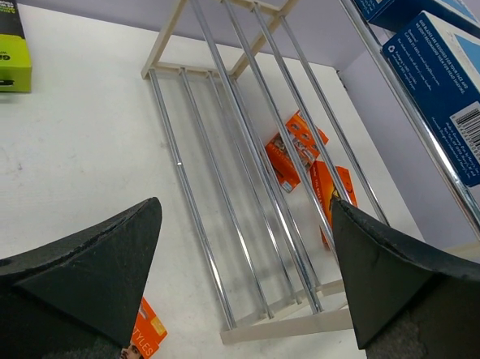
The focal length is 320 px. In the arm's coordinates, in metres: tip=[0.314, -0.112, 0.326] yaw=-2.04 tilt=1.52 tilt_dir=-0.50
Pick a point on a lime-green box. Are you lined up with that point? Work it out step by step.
Lime-green box: at (15, 58)
Spot straight below the gripper: (108, 314)
Offset right in the picture ≈ -0.195 m
Offset up in the picture ≈ 0.258 m
Picture right, in the arm's axes = (cos(yaw), sin(yaw)) = (cos(-2.04), sin(-2.04)) = (-0.452, -0.892)
Picture up, in the arm's axes = (-sin(yaw), cos(yaw)) = (0.892, -0.452)
Move = offset right × picture right + offset up × picture up = -0.195 × (-0.452, -0.892) + 0.258 × (0.892, -0.452) = (0.318, 0.057) m
Goal = tip + move = (0.314, -0.112) + (0.318, 0.057) = (0.632, -0.055) m
Distance to move = √(0.318² + 0.057²) = 0.323 m
Lined up (within 0.02 m)? 0.323 ≥ 0.02, so no
